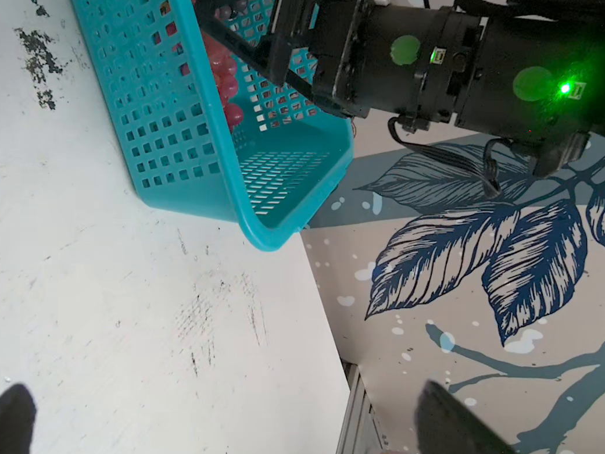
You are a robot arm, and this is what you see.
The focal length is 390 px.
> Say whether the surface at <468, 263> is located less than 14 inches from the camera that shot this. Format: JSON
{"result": false}
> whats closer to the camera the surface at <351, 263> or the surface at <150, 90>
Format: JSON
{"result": "surface at <150, 90>"}
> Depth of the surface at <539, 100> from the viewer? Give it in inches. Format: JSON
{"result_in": 8.0}
